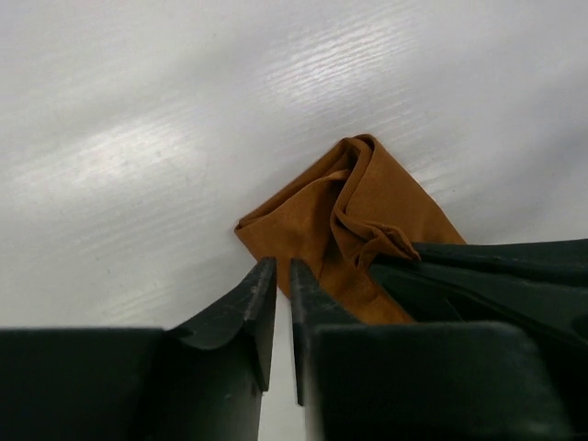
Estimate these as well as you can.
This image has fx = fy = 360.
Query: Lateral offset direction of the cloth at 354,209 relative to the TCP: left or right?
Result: right
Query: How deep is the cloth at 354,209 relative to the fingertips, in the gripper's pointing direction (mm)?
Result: 23 mm
